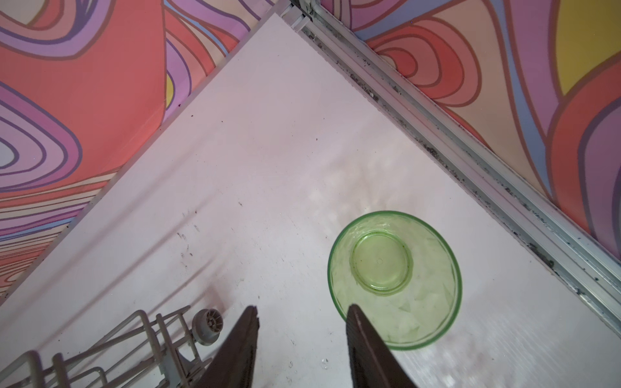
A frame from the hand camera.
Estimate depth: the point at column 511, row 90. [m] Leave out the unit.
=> 0.188
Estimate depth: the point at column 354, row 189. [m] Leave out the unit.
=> 0.251
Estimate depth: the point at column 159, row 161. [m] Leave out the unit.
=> 0.346
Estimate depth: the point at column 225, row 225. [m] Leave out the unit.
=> 0.292
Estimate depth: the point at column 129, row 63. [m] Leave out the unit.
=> 0.296
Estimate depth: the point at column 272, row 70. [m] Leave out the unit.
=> 0.311
